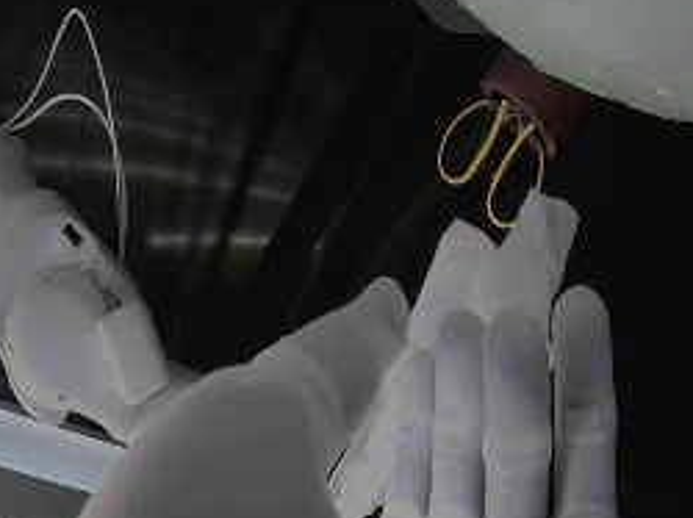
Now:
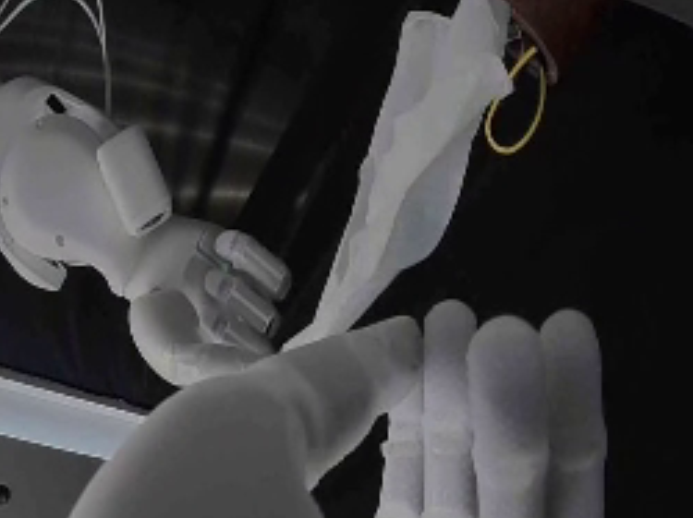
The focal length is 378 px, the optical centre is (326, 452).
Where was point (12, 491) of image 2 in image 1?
out of view
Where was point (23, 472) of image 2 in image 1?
[41, 510]
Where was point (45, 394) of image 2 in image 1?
[68, 427]
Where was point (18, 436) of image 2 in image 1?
[40, 466]
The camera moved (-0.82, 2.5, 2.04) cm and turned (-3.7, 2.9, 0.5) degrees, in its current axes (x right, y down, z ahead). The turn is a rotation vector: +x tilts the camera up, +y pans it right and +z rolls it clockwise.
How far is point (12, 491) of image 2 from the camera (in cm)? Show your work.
Same point in image 1: out of view, so can't triangulate
Estimated depth ≈ 102.4 cm
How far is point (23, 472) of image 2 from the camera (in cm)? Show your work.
Same point in image 1: (41, 510)
Lens distortion: too large to triangulate
Estimated depth ≈ 107.3 cm
